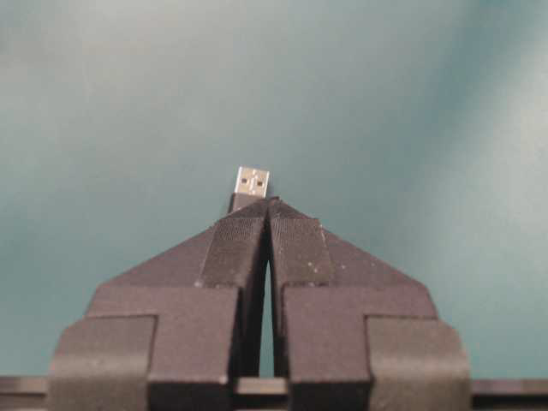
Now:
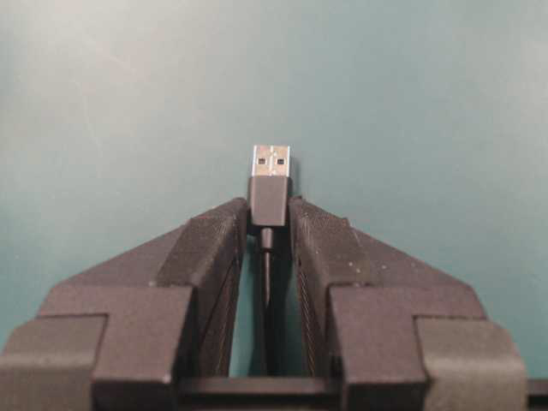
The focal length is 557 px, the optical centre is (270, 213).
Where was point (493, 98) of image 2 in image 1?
[394, 184]
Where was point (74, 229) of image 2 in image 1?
[67, 189]
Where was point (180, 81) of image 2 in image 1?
[176, 106]
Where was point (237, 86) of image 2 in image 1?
[219, 122]
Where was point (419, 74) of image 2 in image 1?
[349, 154]
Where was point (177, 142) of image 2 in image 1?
[163, 149]
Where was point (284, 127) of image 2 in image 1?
[246, 162]
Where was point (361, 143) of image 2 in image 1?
[298, 189]
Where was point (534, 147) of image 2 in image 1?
[412, 224]
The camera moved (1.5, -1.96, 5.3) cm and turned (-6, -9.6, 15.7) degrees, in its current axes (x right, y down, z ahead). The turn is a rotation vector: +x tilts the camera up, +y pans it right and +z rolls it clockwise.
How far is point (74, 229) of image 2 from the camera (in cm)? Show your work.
Same point in image 1: (67, 189)
Lens distortion: small
Corrected for the turn = (67, 189) rotated by (6, 9.6, -15.7) degrees = (159, 175)
Parallax in x = 159 - 74 = 85 px
Pixels from centre = 159 - 270 = -111 px
Depth = (focal length * move right - pixels from centre * move ahead) / parallax = (557 * 1.5 - (-111) * 5.3) / 85 = (835.5 - (-588.3)) / 85 = 1423.8 / 85 = 16.8 cm
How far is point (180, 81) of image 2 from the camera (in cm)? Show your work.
Same point in image 1: (176, 106)
Lens distortion: small
Corrected for the turn = (176, 106) rotated by (6, 9.6, -15.7) degrees = (235, 64)
Parallax in x = 235 - 180 = 55 px
Pixels from centre = 235 - 270 = -35 px
Depth = (focal length * move right - pixels from centre * move ahead) / parallax = (557 * 1.5 - (-35) * 5.3) / 55 = (835.5 - (-185.5)) / 55 = 1021 / 55 = 18.6 cm
